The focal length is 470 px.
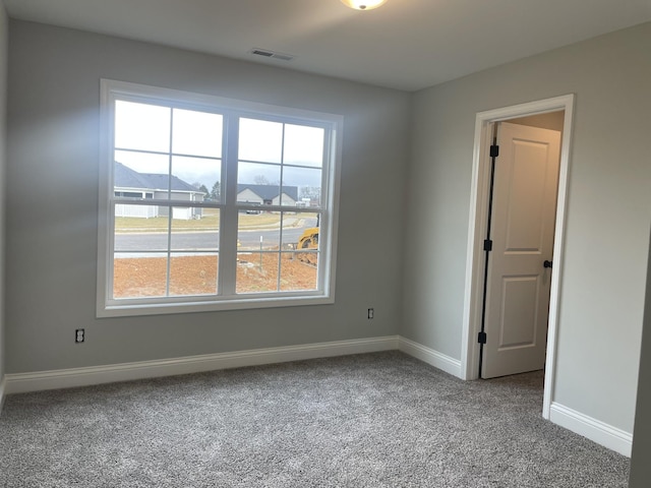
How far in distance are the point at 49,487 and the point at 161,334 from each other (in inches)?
60.8

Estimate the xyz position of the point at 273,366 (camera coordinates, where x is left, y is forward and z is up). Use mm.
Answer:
(447, 4012, -1046)

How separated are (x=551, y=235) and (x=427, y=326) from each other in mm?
1357

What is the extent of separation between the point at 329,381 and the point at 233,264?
123cm

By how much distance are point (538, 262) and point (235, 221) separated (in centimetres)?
262

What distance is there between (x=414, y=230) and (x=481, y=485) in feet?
8.40

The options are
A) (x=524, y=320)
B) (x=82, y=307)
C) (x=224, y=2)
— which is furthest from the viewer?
(x=524, y=320)

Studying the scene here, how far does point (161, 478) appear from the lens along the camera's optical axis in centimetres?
229

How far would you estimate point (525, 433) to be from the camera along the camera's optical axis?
2957 mm

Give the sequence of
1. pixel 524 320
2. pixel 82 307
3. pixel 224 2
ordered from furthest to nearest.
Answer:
pixel 524 320, pixel 82 307, pixel 224 2

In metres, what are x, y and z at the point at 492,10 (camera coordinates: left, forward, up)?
(-0.94, 2.64, 1.31)

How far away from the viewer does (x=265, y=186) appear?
4055 mm

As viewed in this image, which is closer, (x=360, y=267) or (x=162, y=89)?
(x=162, y=89)

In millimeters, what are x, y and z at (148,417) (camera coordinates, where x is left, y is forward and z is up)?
(1114, 2949, -1088)

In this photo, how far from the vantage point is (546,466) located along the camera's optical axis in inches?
102

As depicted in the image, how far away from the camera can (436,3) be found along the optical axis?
8.48 ft

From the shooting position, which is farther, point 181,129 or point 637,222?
point 181,129

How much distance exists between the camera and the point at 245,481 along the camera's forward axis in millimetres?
2291

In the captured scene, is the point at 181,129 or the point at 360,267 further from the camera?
the point at 360,267

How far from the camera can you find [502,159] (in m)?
3.79

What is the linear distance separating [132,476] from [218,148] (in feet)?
8.04

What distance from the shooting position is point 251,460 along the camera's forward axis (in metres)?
2.49

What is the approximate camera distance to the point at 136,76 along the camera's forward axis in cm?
342
